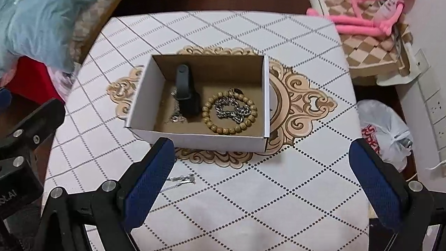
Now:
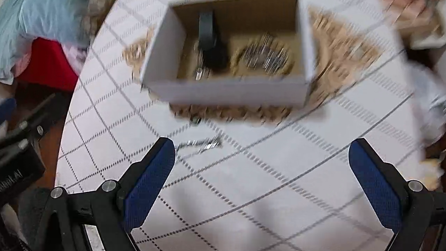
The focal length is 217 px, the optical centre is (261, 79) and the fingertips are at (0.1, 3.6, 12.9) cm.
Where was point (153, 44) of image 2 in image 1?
[138, 93]
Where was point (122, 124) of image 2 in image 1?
[107, 155]
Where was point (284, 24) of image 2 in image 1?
[251, 78]
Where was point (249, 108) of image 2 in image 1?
[217, 153]
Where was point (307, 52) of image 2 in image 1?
[265, 114]
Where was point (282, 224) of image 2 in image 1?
[245, 247]
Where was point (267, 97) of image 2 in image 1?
[232, 146]
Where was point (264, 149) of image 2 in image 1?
[229, 186]
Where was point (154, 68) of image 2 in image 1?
[138, 116]
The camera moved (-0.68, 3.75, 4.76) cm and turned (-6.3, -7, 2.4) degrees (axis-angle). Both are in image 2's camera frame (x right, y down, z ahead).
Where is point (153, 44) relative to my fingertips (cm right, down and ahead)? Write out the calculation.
Same point in image 1: (138, 93)
Lens distortion: too large to triangulate
Depth ~ 23.3 cm
Right of the camera ~ -12.8 cm
Down from the camera ~ -4.2 cm
From the fingertips = (right, down, depth) - fingertips = (-12.8, -4.2, 23.3) - (0.1, 3.6, 12.9) = (-12.9, -7.8, 10.4) cm
Between the fingers? no
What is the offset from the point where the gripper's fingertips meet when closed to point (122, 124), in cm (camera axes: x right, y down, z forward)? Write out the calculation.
Same point in image 1: (107, 155)
Lens distortion: too large to triangulate
Depth ~ 26.5 cm
Right of the camera ~ -20.3 cm
Down from the camera ~ 6.6 cm
From the fingertips = (right, down, depth) - fingertips = (-20.3, 6.6, 26.5) - (0.1, 3.6, 12.9) = (-20.4, 3.0, 13.6) cm
Between the fingers? no
